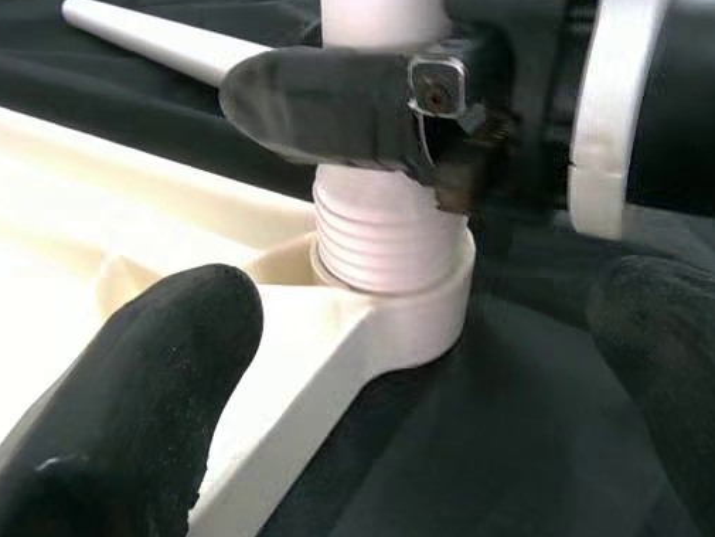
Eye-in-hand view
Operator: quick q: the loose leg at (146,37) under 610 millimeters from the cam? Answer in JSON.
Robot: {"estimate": true}
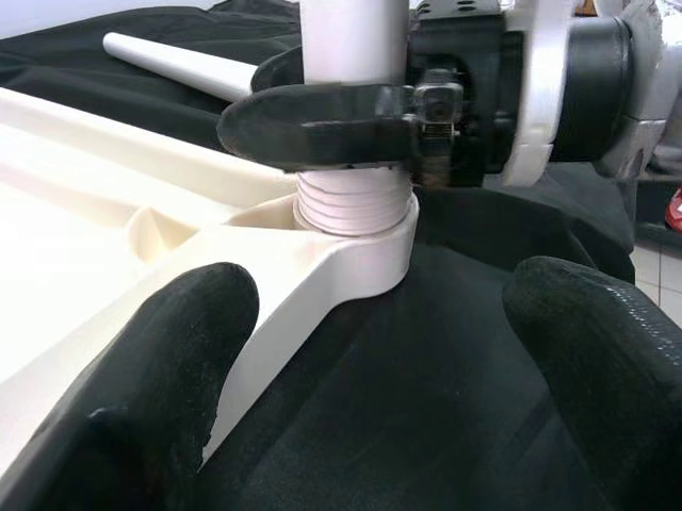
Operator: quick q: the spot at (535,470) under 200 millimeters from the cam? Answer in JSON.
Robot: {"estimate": true}
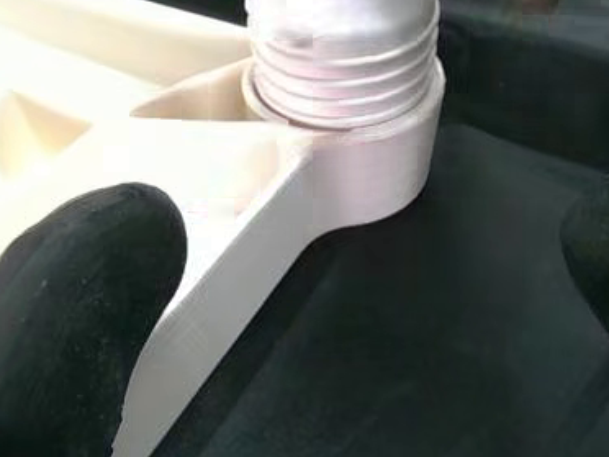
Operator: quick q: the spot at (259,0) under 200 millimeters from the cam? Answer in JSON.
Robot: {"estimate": true}
